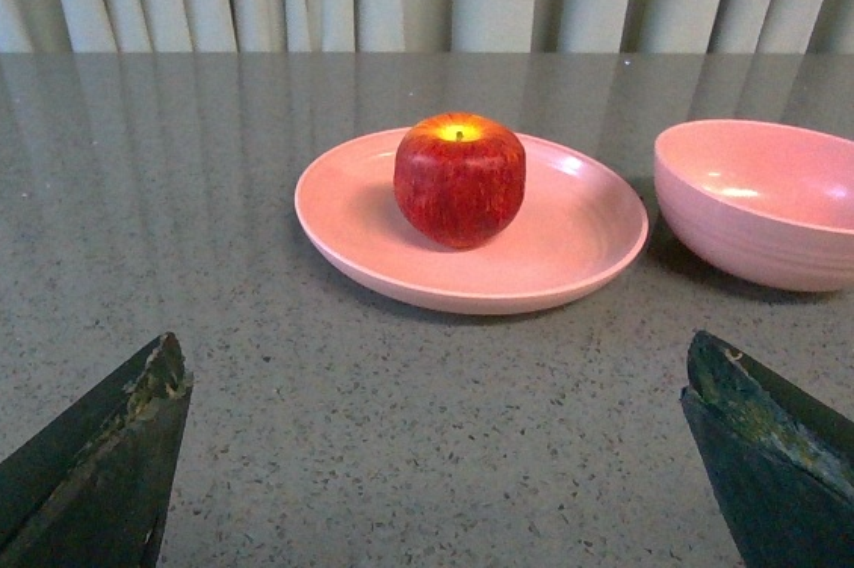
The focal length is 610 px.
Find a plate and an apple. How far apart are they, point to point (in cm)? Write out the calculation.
Plate: at (552, 266), depth ≈ 32.2 cm
Apple: at (458, 179), depth ≈ 29.8 cm
Difference in the image plane ≈ 7.0 cm
Depth difference = 32.2 - 29.8 = 2.4 cm
Straight-line distance = sqrt(difference in the image plane^2 + depth difference^2) = sqrt(7.0^2 + 2.4^2) = 7.4 cm
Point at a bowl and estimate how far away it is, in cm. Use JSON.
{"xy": [762, 198], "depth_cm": 37.1}
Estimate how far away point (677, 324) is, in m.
0.289
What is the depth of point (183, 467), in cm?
21.8
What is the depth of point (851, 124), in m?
0.527
